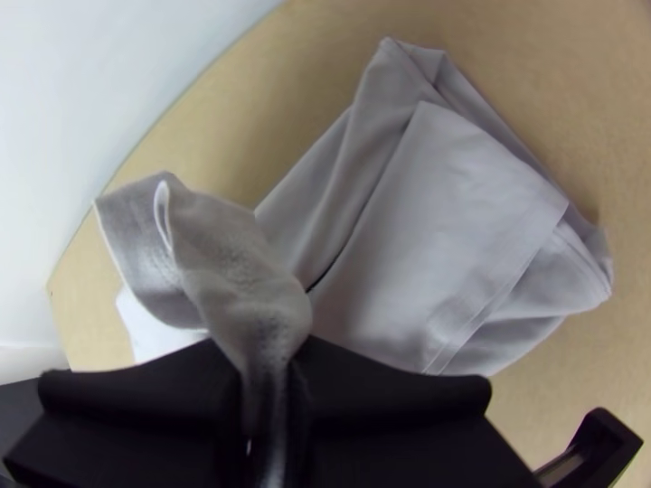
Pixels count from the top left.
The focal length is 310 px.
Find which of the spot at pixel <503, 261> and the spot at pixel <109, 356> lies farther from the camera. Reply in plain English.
In terms of distance to the camera, between the spot at pixel <503, 261> and the spot at pixel <109, 356> the larger belongs to the spot at pixel <109, 356>.
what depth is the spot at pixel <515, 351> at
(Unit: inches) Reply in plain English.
Along the camera's viewing axis, the spot at pixel <515, 351> is 6.4 inches out.
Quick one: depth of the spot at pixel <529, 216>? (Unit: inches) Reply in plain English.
The camera's distance to the spot at pixel <529, 216> comes out to 6.5 inches.
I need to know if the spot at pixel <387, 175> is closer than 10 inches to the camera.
Yes
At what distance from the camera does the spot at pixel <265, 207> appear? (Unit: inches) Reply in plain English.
The spot at pixel <265, 207> sits 8.8 inches from the camera.
